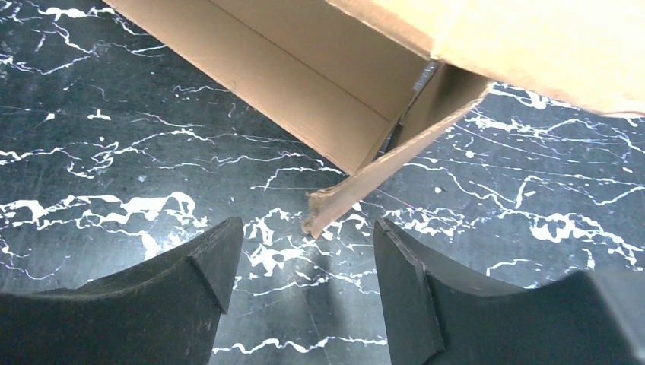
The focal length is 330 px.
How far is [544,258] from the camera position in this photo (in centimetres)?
28.0

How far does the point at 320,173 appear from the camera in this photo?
0.272 meters

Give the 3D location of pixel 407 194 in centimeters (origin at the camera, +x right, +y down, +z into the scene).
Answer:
(7.1, 0.7, 27.8)

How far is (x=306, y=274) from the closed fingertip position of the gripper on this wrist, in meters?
0.111

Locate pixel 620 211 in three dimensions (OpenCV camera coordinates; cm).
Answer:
(27.7, 2.4, 30.4)

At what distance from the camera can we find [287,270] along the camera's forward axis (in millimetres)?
247

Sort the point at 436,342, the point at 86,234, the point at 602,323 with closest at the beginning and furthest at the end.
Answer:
1. the point at 602,323
2. the point at 436,342
3. the point at 86,234

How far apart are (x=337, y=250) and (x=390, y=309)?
5.67 inches

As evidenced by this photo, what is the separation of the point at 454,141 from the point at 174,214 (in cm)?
24.4

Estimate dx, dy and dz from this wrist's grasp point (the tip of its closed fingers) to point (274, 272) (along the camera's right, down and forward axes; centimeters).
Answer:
(-2.9, 4.7, 9.6)

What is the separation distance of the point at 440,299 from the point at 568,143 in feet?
1.095

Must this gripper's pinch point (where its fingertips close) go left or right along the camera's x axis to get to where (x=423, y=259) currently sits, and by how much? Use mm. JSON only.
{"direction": "right", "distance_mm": 36}

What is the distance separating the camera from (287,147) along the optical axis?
0.274 meters

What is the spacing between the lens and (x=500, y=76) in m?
0.093

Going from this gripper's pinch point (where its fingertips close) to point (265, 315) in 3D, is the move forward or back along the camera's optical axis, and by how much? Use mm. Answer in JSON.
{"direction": "forward", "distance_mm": 87}

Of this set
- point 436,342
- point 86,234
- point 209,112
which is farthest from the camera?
point 209,112

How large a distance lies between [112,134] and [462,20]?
0.863ft

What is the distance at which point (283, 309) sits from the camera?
23.9 cm

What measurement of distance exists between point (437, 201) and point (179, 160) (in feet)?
0.702

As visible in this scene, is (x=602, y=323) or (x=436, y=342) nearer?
(x=602, y=323)

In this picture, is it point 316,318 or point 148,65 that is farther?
point 148,65

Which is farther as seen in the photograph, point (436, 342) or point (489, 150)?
point (489, 150)

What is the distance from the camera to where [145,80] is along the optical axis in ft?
0.892

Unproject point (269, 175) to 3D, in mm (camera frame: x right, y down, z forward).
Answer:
(-43, -9, 265)

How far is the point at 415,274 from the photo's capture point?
8.5cm

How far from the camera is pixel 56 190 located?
23.9 cm

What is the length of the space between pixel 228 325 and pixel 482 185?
0.238 m
